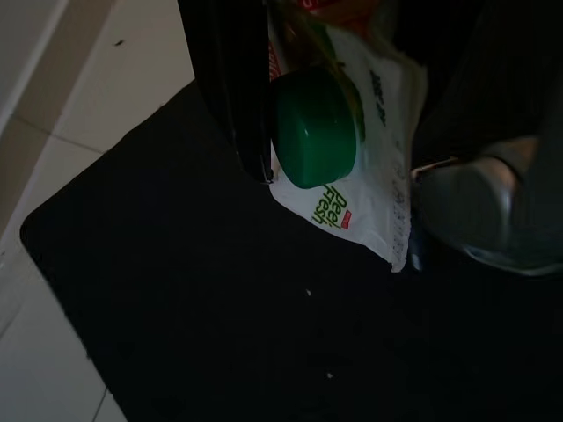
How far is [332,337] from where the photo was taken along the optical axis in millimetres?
493

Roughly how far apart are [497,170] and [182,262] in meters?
0.473

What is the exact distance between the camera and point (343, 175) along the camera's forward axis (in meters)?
0.085

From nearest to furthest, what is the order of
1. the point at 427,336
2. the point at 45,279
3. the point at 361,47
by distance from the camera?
1. the point at 361,47
2. the point at 427,336
3. the point at 45,279

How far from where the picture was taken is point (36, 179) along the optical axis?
74.8cm

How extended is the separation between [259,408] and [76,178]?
0.557 meters

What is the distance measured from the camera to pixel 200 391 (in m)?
0.521

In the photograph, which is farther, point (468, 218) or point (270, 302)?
point (270, 302)

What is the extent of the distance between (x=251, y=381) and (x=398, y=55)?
521 millimetres

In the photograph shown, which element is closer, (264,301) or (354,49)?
(354,49)

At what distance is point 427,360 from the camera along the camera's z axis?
0.461 meters

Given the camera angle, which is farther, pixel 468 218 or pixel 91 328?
pixel 91 328

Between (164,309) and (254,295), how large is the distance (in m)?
0.155

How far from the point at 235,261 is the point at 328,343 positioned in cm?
18.6

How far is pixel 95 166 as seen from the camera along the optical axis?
0.693m

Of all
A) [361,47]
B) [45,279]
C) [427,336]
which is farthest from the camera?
[45,279]

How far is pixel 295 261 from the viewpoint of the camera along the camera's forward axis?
0.529 m

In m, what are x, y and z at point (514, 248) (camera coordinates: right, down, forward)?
(0.159, 0.023, 0.241)

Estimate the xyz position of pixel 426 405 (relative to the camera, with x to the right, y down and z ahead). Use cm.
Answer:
(18.6, 24.8, 45.1)

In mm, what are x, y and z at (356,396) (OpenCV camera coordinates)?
(100, 246, 470)

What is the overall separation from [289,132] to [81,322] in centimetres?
66.5

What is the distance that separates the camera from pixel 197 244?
0.576 m

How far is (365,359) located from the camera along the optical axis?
47.7cm
